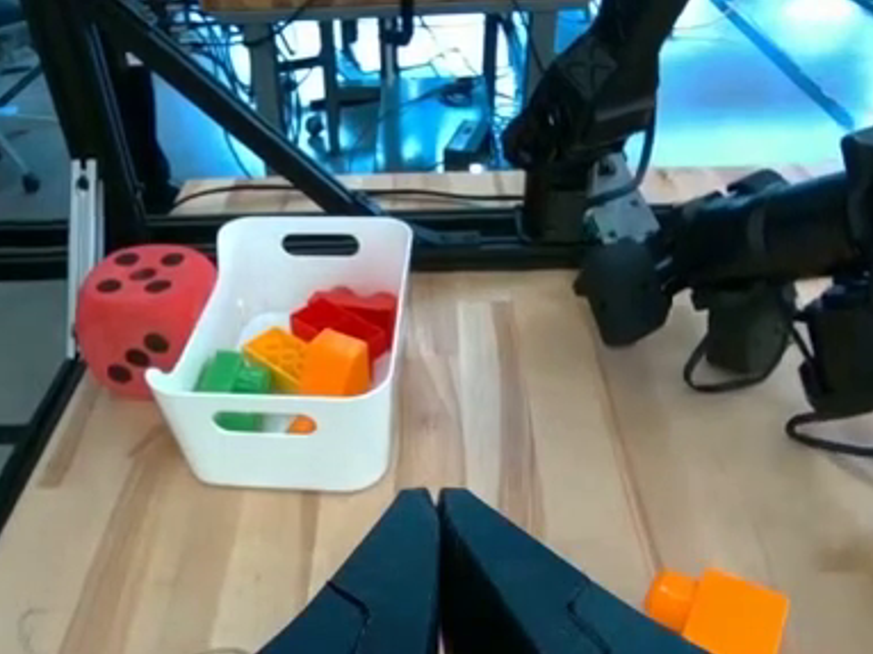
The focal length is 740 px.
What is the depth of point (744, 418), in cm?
47.2
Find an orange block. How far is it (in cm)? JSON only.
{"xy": [723, 611], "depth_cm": 33.6}
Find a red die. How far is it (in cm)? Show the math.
Location: (149, 285)
Edge pixels: (100, 382), (167, 247)
Apparent size = sqrt((167 - 100)^2 + (382 - 247)^2) = 151 px
True size: about 10.2 cm
Depth = focal length * true size / apparent size = 740 * 10.2 / 151 = 50.0 cm
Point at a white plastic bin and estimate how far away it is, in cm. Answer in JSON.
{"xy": [338, 456], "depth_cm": 41.7}
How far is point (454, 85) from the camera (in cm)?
266.5
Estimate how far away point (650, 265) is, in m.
0.460
